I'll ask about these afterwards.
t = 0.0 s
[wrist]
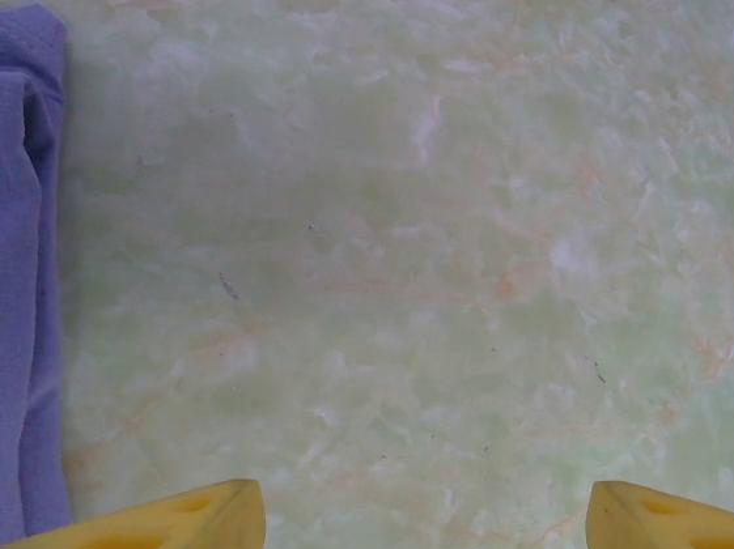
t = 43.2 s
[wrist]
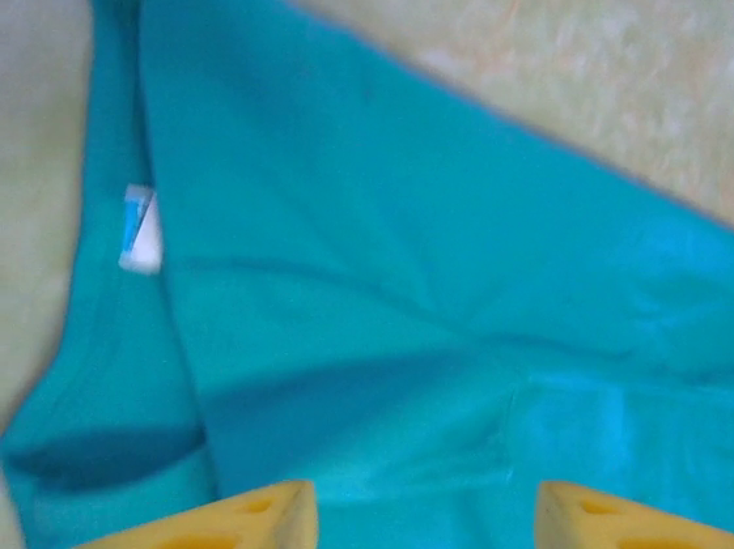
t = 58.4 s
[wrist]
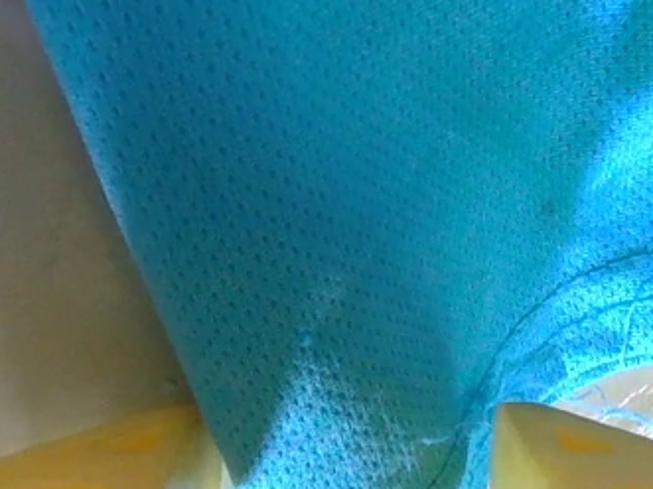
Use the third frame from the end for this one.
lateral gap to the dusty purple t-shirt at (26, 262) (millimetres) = left 128
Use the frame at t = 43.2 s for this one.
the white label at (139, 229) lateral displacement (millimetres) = left 96
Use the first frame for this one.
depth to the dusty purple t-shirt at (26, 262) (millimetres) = 163
